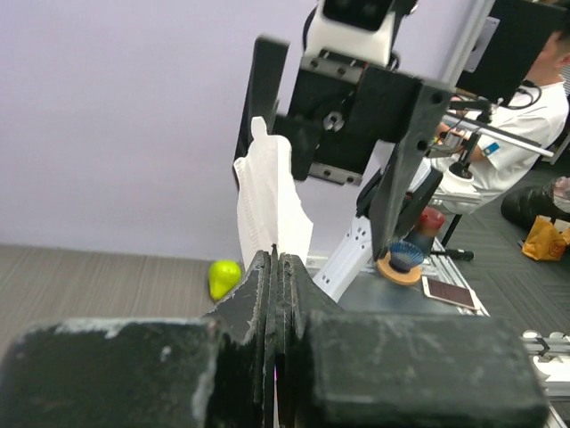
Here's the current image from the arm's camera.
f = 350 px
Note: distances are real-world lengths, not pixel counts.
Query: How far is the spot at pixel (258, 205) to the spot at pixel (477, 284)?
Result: Close to 101.4 in.
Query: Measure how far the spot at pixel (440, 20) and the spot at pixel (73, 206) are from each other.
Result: I'd say 34.0 in.
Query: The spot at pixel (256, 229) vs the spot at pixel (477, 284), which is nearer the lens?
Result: The spot at pixel (256, 229) is the nearer one.
